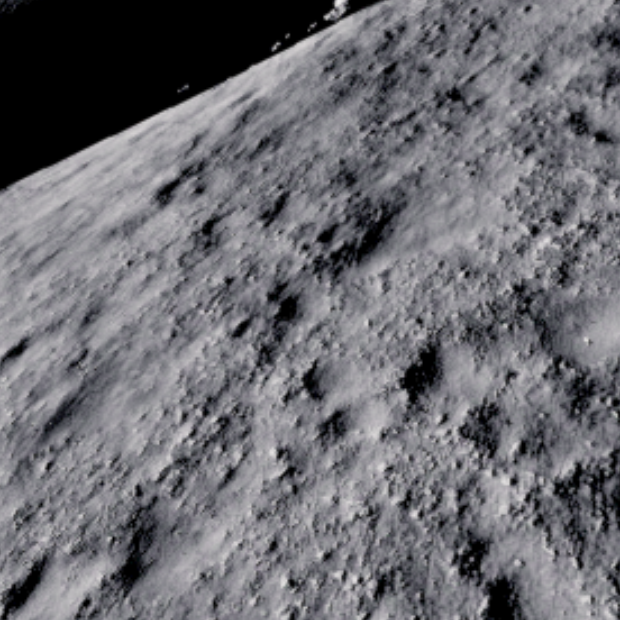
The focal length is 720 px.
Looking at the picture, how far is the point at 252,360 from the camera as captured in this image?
7711 millimetres

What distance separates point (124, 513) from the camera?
6.59m

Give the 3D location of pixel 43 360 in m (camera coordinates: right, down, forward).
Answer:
(-3.55, 0.67, 9.11)

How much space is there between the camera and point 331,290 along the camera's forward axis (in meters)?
8.21

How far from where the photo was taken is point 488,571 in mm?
5153

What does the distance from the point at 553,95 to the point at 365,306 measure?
433 cm

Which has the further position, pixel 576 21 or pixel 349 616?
pixel 576 21

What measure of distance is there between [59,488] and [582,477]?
4.83 m

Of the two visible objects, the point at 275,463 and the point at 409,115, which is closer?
the point at 275,463

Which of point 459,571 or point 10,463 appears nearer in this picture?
point 459,571

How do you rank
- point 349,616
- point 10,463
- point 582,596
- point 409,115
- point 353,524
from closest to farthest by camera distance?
point 582,596, point 349,616, point 353,524, point 10,463, point 409,115

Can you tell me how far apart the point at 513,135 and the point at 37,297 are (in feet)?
23.2

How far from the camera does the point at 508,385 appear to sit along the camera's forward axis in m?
6.37

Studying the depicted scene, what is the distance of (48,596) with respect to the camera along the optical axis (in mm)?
6105

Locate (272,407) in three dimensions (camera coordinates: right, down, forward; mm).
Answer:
(-403, 956, 7056)

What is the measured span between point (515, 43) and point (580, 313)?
6411 millimetres

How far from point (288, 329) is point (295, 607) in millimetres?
3251

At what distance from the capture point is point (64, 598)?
6.04 metres

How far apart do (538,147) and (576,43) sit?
2.78 meters

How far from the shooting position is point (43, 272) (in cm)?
1116

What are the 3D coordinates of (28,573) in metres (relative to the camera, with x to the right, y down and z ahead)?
(-2.63, 2.45, 6.37)

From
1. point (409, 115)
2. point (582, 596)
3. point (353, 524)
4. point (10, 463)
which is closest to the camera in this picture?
point (582, 596)

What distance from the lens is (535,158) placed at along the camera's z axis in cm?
890
